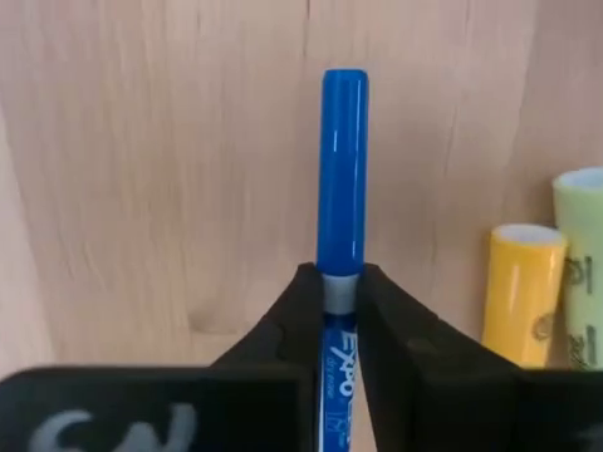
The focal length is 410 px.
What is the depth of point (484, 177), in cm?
11.6
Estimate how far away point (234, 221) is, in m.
0.117
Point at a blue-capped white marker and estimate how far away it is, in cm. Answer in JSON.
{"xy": [344, 163], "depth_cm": 9.3}
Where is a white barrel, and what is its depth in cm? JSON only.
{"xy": [343, 301], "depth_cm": 9.8}
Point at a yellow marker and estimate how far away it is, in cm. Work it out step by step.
Pixel: (525, 295)
Endpoints: (487, 289), (557, 300)
Size in the image = sqrt((557 - 487)^2 + (300 - 289)^2) = 71 px
Actual size ≈ 1.8 cm
Distance = focal length * actual size / size in the image = 410 * 1.8 / 71 = 10.4 cm
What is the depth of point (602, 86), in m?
0.109
